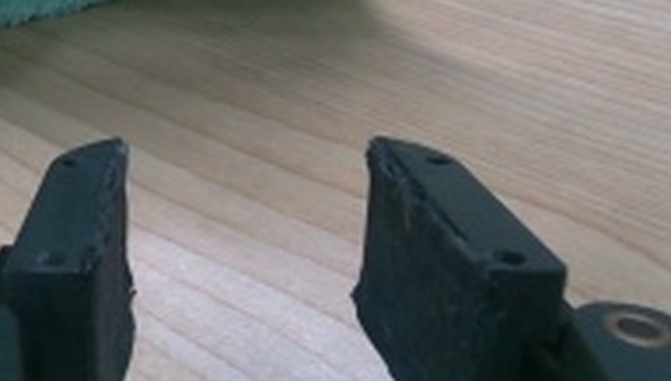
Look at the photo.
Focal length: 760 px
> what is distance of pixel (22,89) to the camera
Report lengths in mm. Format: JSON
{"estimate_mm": 200}
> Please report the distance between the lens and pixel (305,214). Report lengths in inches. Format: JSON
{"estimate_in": 7}
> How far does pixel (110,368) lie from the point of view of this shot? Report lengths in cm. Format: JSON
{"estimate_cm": 8}
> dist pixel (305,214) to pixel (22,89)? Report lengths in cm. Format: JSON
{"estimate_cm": 9}
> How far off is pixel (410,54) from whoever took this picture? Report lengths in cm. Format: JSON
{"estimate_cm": 19}
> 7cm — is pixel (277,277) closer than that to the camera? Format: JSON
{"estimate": false}
